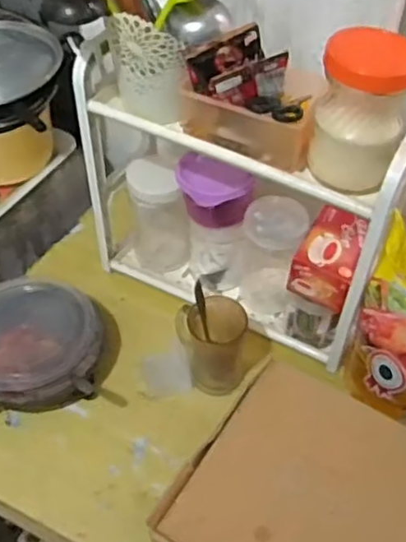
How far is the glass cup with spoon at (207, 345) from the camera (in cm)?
84.9
